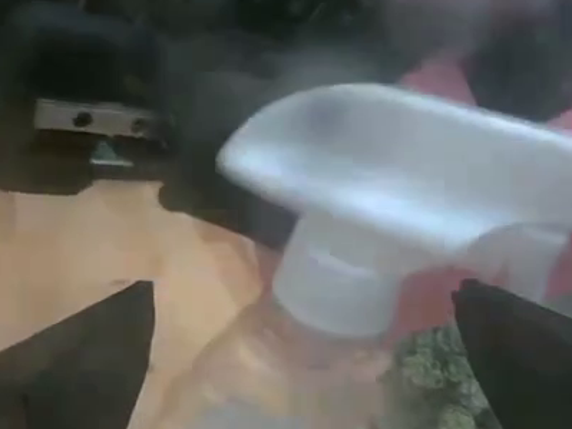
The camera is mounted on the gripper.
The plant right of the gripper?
Yes
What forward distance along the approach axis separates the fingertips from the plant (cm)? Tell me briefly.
Something like 12.2 cm.
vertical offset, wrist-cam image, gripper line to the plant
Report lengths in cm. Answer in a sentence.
That's 15.6 cm down, gripper frame.
